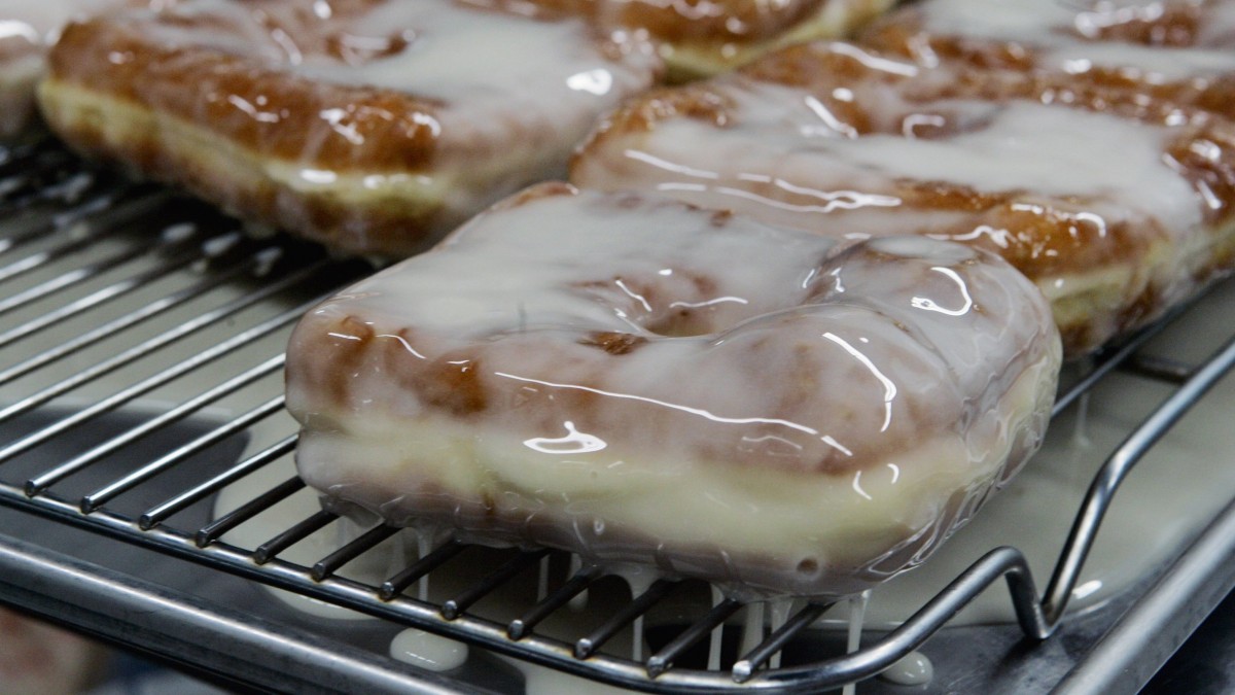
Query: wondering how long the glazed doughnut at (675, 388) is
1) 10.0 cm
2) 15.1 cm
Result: 1
